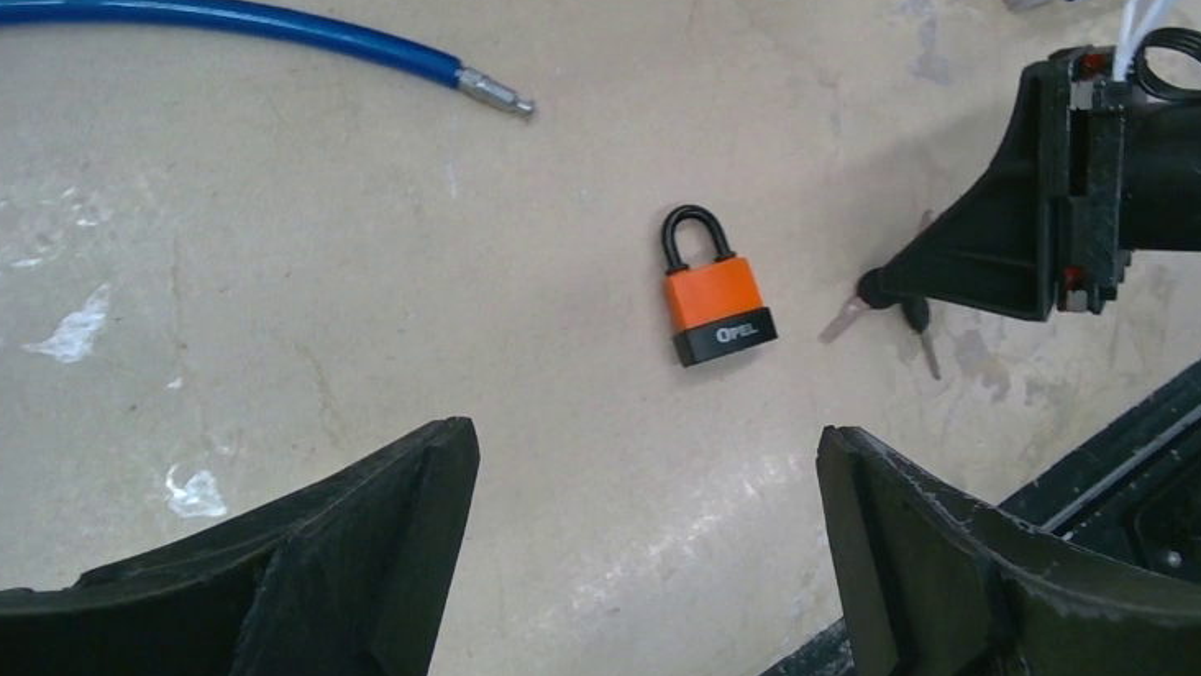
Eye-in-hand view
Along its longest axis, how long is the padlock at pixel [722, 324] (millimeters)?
73 mm

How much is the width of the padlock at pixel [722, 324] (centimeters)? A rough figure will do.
4 cm

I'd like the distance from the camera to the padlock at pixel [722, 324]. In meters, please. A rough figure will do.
0.31 m

